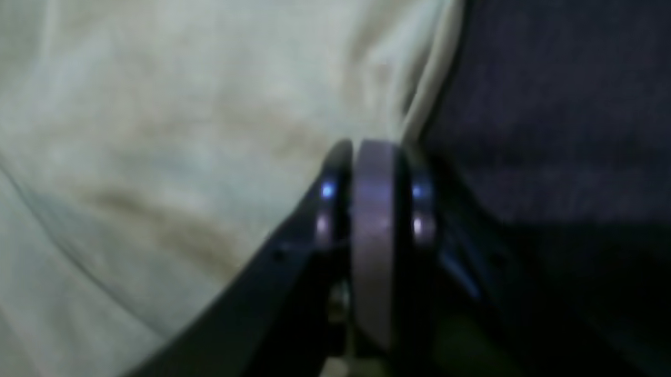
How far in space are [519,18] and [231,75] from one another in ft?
0.25

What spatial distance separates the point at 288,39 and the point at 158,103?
4.2 cm

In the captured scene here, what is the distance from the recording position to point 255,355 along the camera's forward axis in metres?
0.06

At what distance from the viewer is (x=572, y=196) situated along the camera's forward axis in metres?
0.11

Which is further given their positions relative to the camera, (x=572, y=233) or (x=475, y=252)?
(x=572, y=233)

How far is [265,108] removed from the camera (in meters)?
0.14

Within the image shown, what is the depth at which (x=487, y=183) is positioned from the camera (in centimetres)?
11.8

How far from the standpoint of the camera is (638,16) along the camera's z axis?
0.344 feet

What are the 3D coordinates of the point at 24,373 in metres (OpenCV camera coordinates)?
(-0.103, 0.062, 0.175)

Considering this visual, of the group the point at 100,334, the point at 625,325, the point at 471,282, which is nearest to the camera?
the point at 471,282

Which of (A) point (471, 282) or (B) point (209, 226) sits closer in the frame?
(A) point (471, 282)

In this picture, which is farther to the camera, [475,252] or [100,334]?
[100,334]

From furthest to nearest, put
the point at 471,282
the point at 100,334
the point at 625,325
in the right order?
the point at 100,334, the point at 625,325, the point at 471,282

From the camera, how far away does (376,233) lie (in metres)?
0.09

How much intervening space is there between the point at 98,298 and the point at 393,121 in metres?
0.10

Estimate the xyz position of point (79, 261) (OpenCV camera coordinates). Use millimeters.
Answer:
(-76, 22, 158)

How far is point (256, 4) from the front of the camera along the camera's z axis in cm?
13.6

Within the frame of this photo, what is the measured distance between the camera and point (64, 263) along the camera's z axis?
161 mm

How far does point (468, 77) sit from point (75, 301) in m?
0.13

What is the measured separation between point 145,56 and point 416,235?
0.328ft

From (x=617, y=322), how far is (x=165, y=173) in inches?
4.83

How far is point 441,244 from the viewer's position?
0.09 m

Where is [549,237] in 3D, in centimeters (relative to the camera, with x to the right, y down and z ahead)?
(5.1, 1.2, 11.3)
